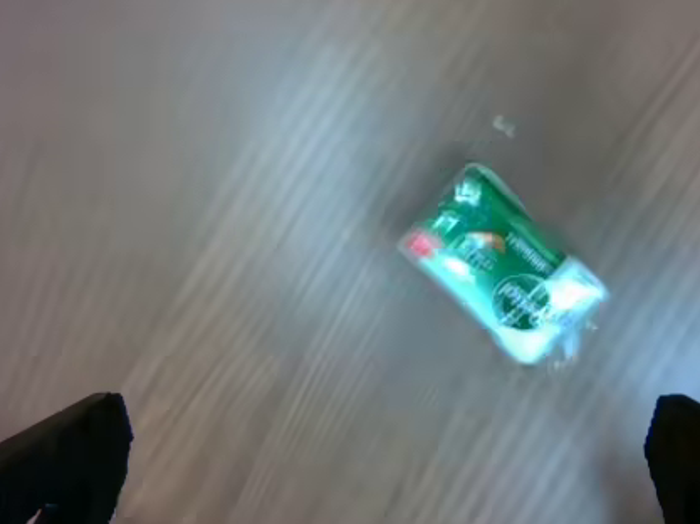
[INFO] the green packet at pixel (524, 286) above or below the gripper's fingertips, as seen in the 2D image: above
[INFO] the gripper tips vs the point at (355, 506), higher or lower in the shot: higher
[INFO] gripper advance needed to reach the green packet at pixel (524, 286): 15.2cm
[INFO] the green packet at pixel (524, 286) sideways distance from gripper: right: 6.8cm
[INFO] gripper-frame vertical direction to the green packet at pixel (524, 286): down
